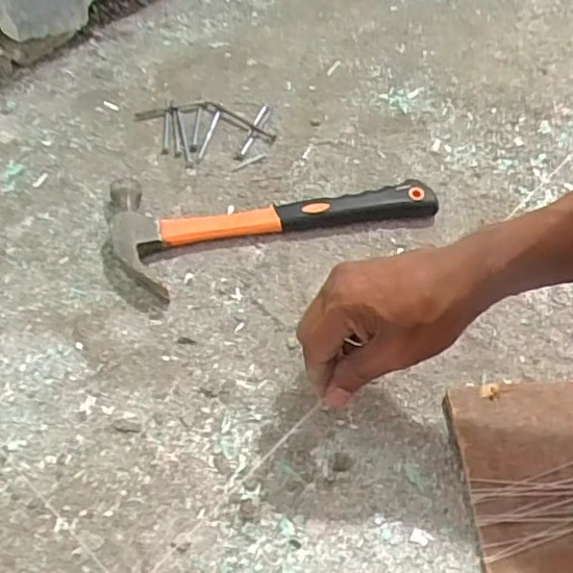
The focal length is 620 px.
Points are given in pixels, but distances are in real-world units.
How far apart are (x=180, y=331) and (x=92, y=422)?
3.93 inches

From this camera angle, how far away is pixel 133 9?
28.33 inches

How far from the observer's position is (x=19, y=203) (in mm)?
590

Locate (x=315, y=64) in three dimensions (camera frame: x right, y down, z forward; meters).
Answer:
(0.032, -0.242, 0.690)

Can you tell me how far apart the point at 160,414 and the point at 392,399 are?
18.5 centimetres

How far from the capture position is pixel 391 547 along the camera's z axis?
44.2 cm

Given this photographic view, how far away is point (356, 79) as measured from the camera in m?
0.68

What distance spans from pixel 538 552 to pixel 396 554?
102 mm

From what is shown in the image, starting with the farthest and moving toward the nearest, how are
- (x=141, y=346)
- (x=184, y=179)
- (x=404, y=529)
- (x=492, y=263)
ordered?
1. (x=184, y=179)
2. (x=141, y=346)
3. (x=404, y=529)
4. (x=492, y=263)

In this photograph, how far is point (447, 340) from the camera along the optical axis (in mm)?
395

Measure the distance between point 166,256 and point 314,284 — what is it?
5.25 inches

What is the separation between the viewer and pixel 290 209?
1.858ft

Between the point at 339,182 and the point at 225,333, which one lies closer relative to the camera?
the point at 225,333

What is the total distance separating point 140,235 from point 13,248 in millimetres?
119

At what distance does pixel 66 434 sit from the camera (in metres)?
0.48

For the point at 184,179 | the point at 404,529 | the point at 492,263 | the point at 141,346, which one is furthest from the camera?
the point at 184,179

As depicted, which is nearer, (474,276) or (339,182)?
(474,276)

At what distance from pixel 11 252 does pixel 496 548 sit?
1.535 ft

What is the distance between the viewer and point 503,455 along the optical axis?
467 millimetres

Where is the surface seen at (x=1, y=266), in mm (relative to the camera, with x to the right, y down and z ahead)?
(-248, -17, 556)

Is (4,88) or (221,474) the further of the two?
(4,88)

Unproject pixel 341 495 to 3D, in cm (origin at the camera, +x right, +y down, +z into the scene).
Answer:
(4.1, 15.7, 46.0)

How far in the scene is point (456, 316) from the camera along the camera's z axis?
0.38 m
